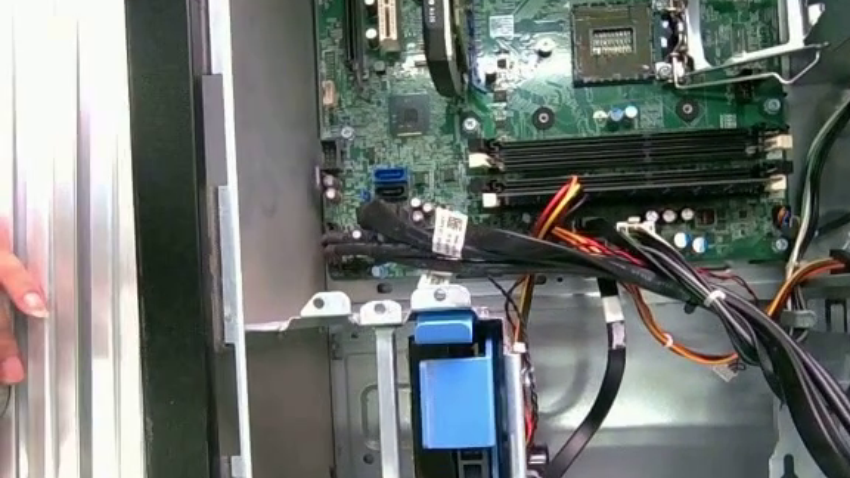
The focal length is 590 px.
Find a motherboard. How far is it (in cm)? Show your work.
Position in the image: (490, 74)
Endpoints: (320, 104), (784, 104)
Apparent size = 784 - 320 = 464 px
Physical size ≈ 24.1 cm
Distance = focal length × physical size / apparent size = 590 × 24.1 / 464 = 30.6 cm
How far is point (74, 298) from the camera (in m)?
0.34
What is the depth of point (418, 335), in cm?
16.7
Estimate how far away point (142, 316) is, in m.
0.16
